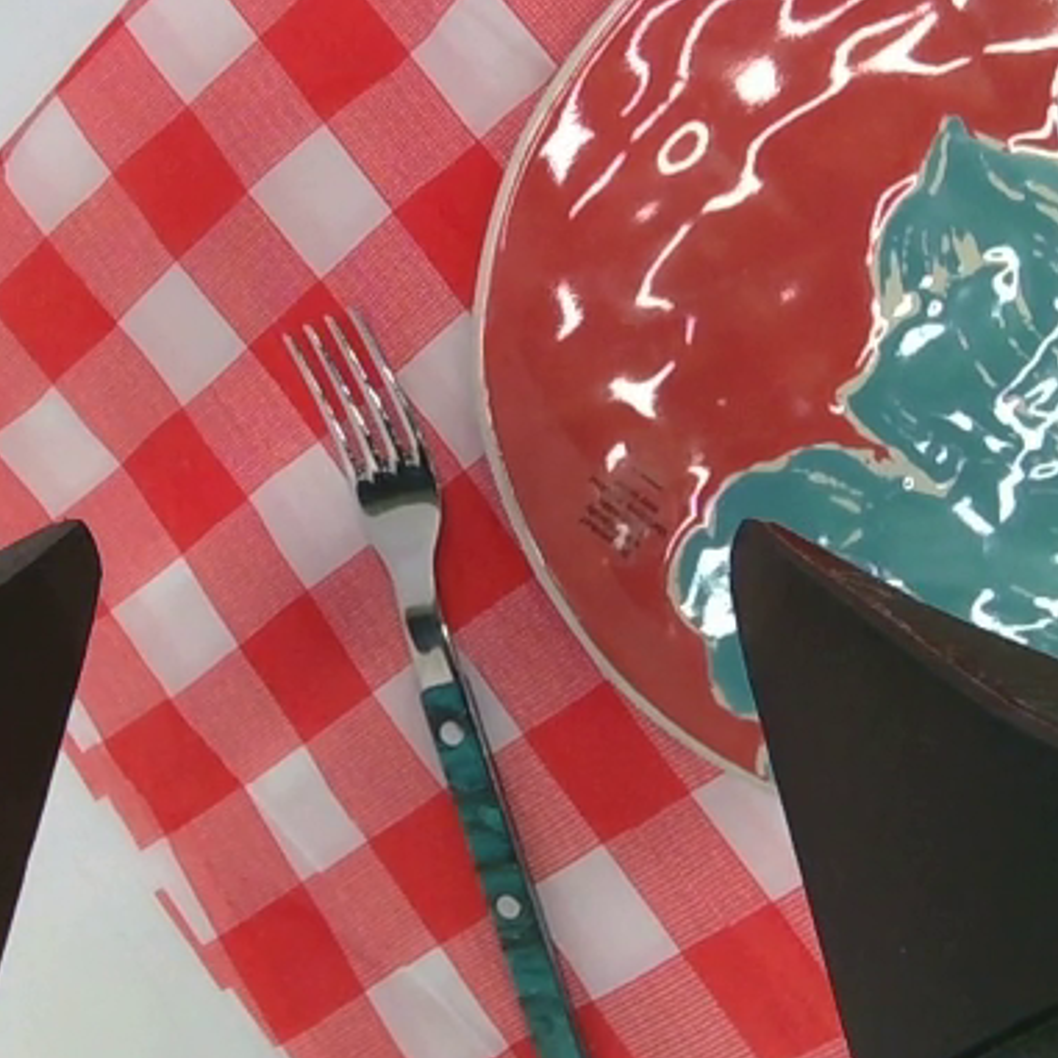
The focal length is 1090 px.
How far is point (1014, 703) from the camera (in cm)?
8.4
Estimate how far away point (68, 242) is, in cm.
32.0
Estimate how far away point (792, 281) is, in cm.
24.7
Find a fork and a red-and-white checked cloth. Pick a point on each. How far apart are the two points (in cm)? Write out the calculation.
Fork: pixel (367, 412), depth ~ 29.1 cm
Red-and-white checked cloth: pixel (276, 148), depth ~ 29.8 cm
Gap in the image plane ~ 7.7 cm
Depth gap = 29.8 - 29.1 = 0.7 cm
Total distance = sqrt(gap in the image plane**2 + depth gap**2) = sqrt(7.7**2 + 0.7**2) = 7.7 cm
